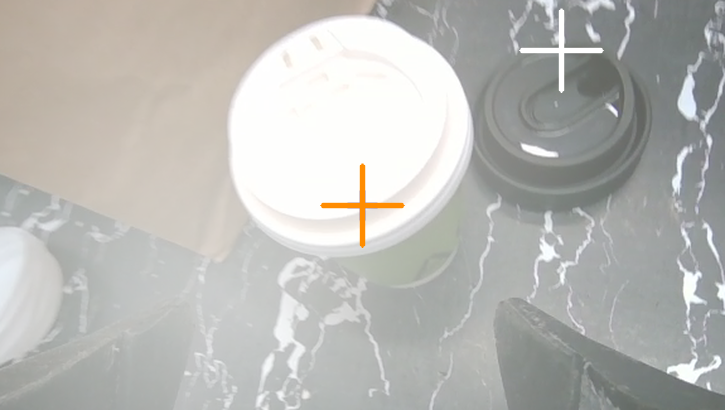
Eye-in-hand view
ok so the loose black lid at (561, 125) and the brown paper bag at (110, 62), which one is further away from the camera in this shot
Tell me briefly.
The loose black lid lies farther out.
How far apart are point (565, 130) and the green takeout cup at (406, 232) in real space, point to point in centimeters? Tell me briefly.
I get 12.3 cm.
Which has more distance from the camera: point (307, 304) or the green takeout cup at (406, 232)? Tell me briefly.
Point (307, 304) is more distant.
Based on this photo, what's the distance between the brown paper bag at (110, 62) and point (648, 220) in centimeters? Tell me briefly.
Just about 24.9 cm.
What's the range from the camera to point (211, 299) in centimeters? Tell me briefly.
Somewhere near 31.4 cm.
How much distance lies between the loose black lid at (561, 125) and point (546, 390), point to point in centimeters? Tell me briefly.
About 18.4 cm, straight-line.
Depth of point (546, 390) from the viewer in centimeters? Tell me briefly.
The depth is 10.7 cm.
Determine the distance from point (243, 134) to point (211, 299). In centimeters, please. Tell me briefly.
Around 14.7 cm.
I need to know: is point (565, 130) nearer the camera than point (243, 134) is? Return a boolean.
False
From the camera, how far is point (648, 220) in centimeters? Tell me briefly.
Somewhere near 26.5 cm.
